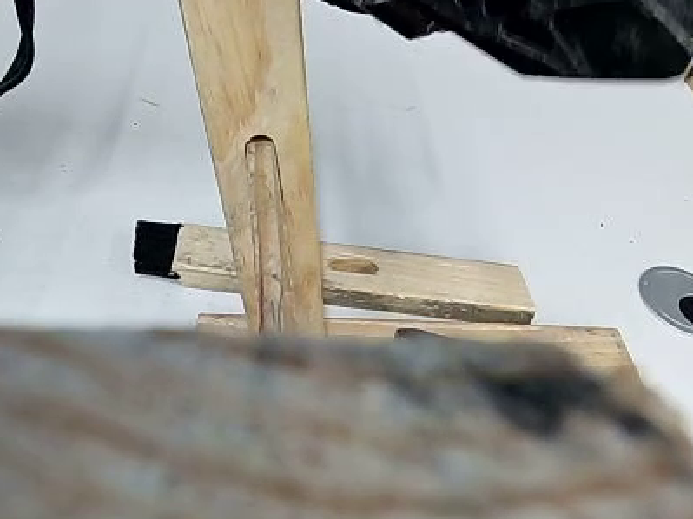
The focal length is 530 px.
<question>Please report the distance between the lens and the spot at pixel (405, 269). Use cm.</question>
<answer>Approximately 32.2 centimetres.</answer>
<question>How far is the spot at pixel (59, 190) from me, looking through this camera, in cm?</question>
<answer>The spot at pixel (59, 190) sits about 33.4 centimetres away.</answer>
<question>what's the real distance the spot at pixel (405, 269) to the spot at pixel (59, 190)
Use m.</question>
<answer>Approximately 0.228 metres.</answer>
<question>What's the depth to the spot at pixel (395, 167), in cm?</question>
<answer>The camera is 40.0 centimetres from the spot at pixel (395, 167).</answer>
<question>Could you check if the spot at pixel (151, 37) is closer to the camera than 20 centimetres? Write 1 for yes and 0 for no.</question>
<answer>0</answer>
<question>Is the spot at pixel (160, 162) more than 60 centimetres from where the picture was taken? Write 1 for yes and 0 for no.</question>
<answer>0</answer>
